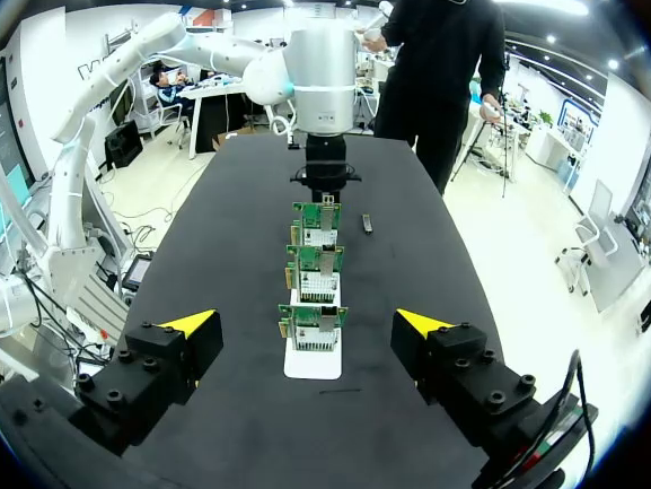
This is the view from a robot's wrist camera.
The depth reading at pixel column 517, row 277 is 135.4 centimetres.
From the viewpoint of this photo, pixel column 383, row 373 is 30.1 centimetres away.
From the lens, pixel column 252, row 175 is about 60.9 centimetres away.
